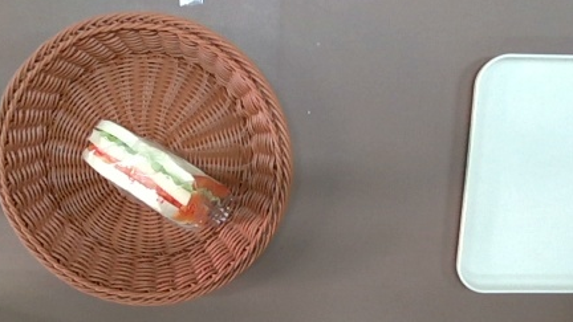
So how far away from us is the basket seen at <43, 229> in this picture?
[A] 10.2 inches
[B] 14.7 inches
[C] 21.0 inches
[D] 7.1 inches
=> [C] 21.0 inches
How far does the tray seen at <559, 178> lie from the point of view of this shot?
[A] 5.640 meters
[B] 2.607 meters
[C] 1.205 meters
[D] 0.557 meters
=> [D] 0.557 meters
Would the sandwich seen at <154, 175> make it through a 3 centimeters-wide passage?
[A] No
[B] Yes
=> [A] No
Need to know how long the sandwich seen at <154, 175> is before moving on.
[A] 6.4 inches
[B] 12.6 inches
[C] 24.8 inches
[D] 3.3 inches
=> [A] 6.4 inches
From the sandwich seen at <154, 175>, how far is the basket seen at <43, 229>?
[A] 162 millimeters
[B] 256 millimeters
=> [A] 162 millimeters
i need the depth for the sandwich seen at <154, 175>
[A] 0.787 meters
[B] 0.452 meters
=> [B] 0.452 meters
